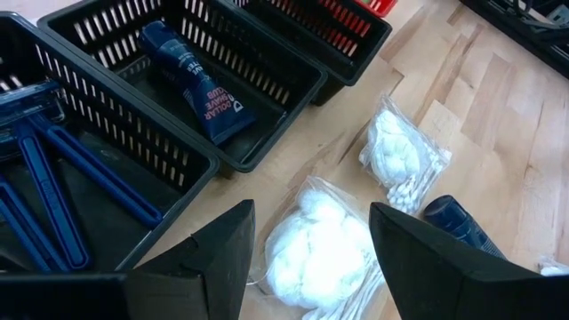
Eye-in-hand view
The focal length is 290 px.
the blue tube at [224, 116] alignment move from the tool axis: left 2.3 inches; up 0.6 inches
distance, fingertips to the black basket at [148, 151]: 4.9 inches
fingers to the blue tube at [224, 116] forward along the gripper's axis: 4.7 inches
